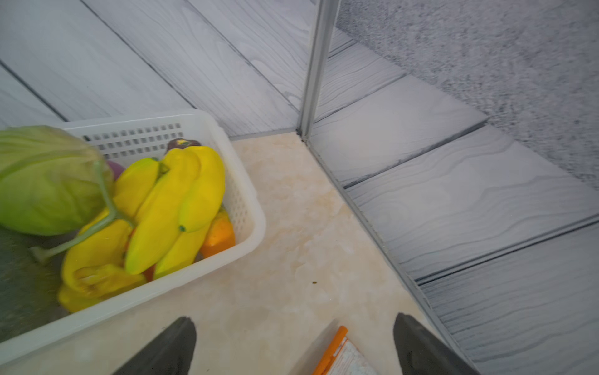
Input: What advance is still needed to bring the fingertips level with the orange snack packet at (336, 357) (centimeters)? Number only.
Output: 7.8
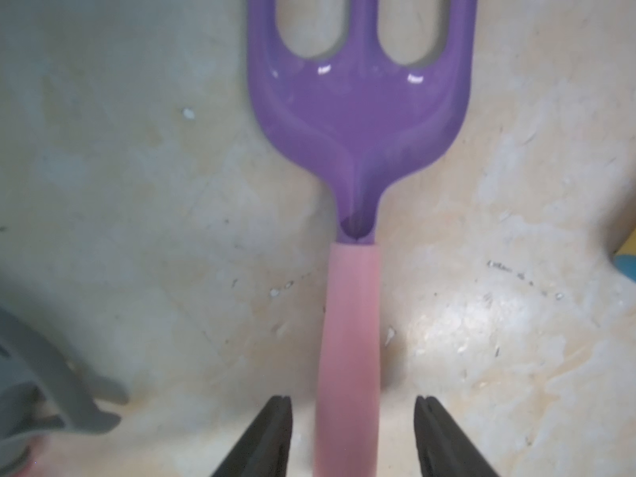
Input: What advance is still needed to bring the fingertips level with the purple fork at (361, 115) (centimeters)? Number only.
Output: 3.5
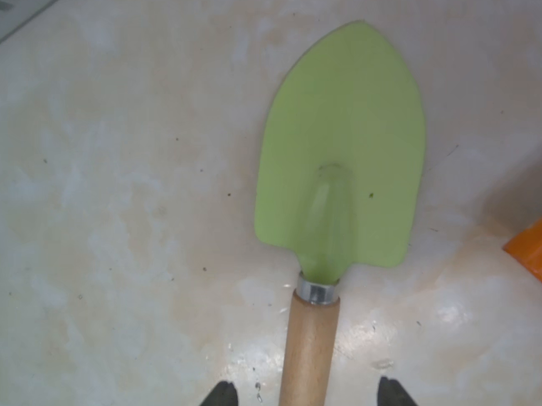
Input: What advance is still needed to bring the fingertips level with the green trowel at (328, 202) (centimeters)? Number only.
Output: 5.4
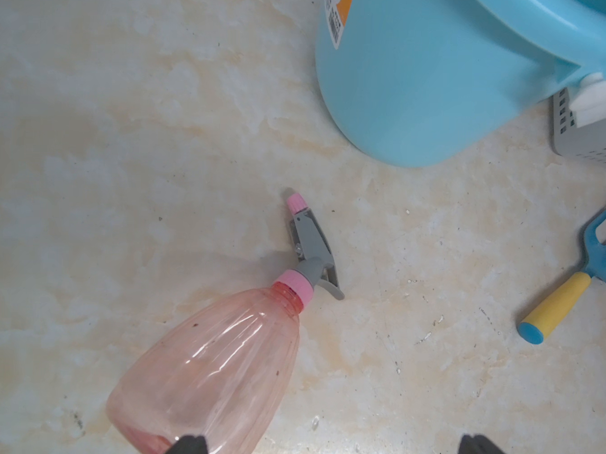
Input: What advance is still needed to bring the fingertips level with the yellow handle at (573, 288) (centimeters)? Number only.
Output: 21.0
